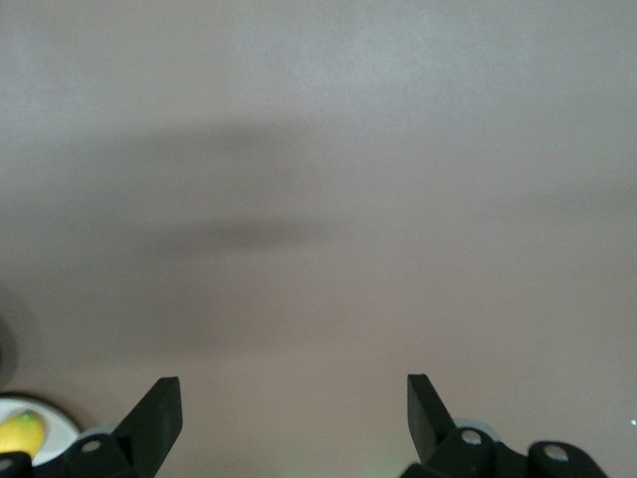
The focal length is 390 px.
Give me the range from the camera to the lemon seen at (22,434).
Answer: 50cm
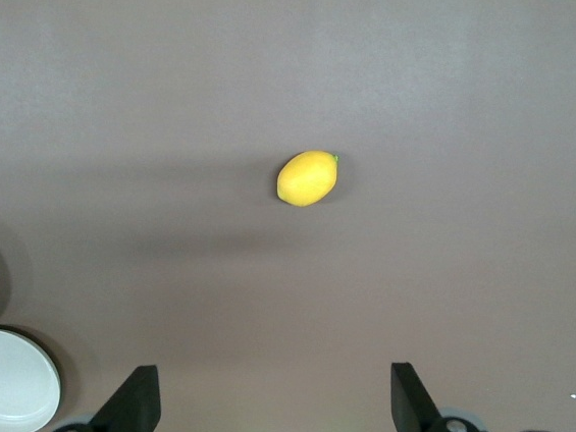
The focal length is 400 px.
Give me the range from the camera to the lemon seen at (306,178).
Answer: 50cm
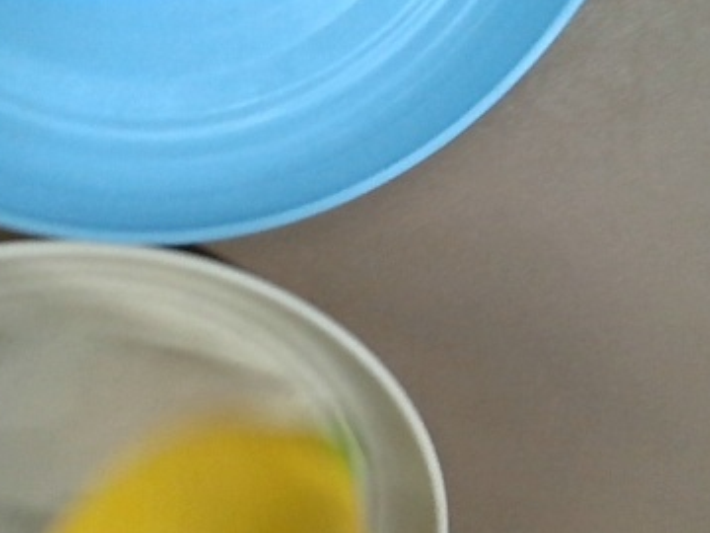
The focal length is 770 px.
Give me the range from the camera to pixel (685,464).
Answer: 25cm
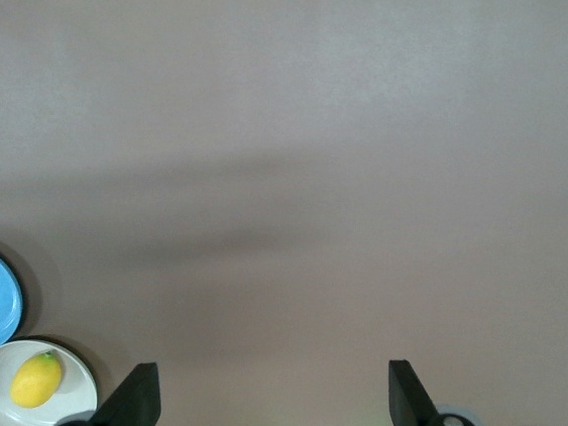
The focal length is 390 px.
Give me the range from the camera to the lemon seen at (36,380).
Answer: 62cm
